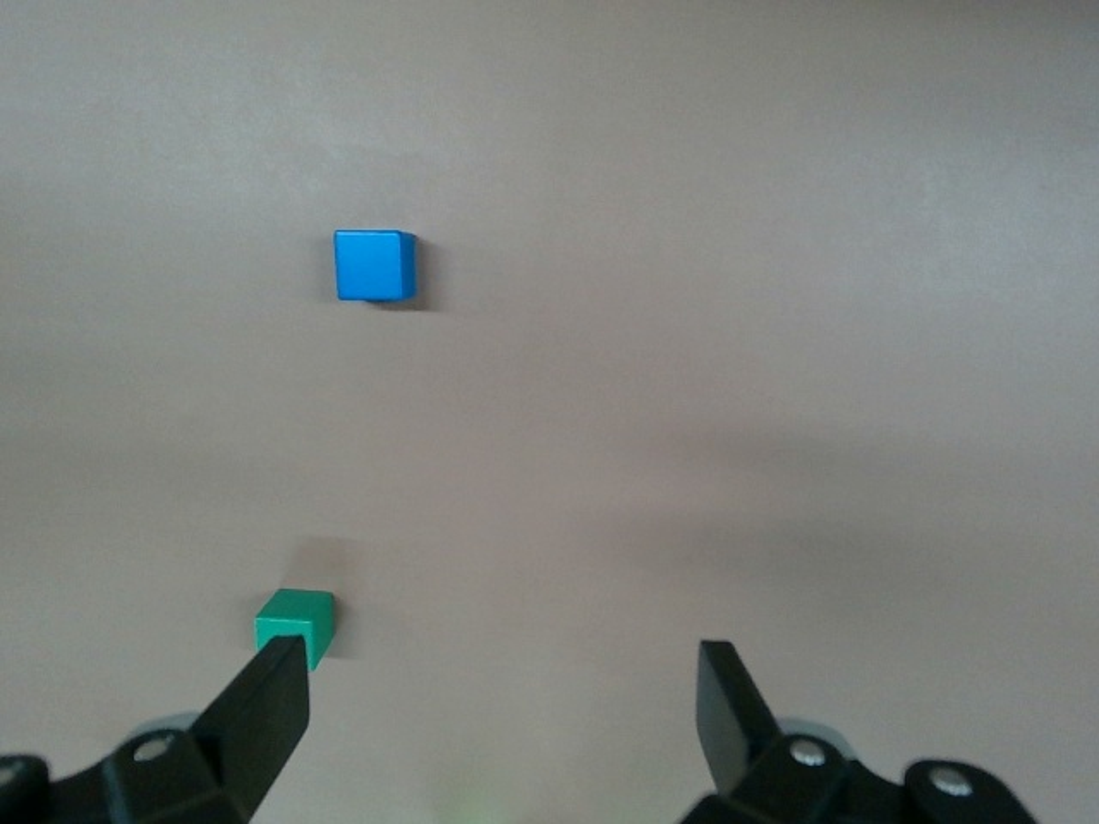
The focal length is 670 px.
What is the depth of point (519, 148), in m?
0.507
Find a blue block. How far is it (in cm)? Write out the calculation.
Position in the image: (375, 258)
Endpoints: (335, 266), (414, 266)
Size in pixels = 414 - 335 = 79 px
True size ~ 5.7 cm
Depth = focal length * true size / size in pixels = 670 * 5.7 / 79 = 48.3 cm
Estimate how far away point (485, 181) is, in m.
0.512
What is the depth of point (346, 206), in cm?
51.6
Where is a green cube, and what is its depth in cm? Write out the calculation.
Position in the image: (303, 613)
Endpoints: (262, 609), (331, 635)
Size in pixels = sqrt((331 - 262)**2 + (635 - 609)**2) = 74 px
True size ~ 6.3 cm
Depth = focal length * true size / size in pixels = 670 * 6.3 / 74 = 57.0 cm
